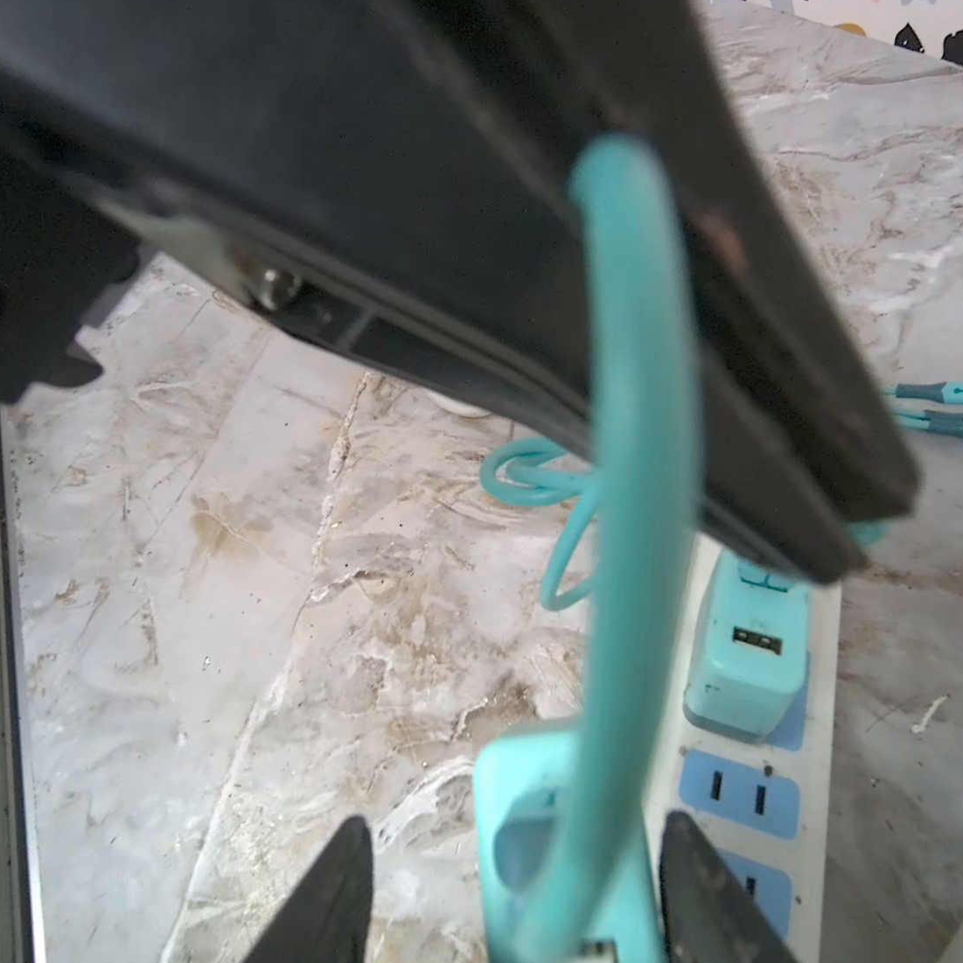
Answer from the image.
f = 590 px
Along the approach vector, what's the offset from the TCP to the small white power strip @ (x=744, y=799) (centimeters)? 6.1 centimetres
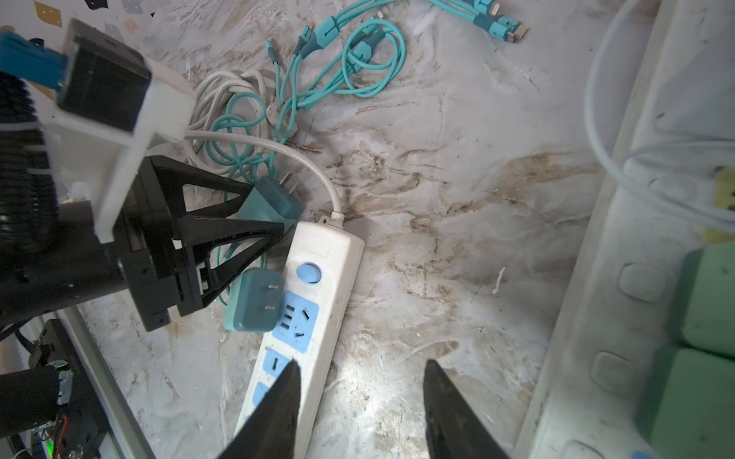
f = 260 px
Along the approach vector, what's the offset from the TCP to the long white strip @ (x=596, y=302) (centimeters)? 3.6 centimetres
